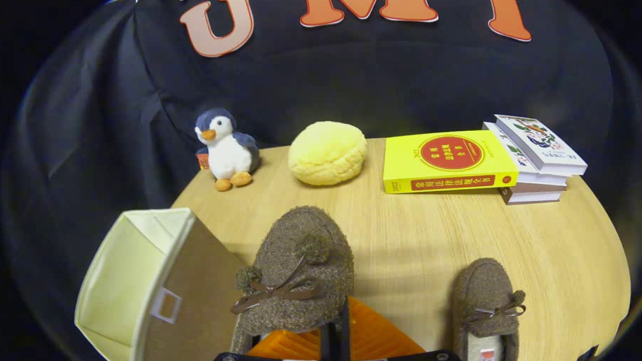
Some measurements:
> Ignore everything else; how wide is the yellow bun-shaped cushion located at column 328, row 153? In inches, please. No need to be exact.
About 6in.
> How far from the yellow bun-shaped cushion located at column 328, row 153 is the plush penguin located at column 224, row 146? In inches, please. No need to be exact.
About 11in.
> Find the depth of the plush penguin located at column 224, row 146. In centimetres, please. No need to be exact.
About 50cm.
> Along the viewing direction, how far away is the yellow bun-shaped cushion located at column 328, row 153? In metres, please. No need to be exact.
About 0.43m.
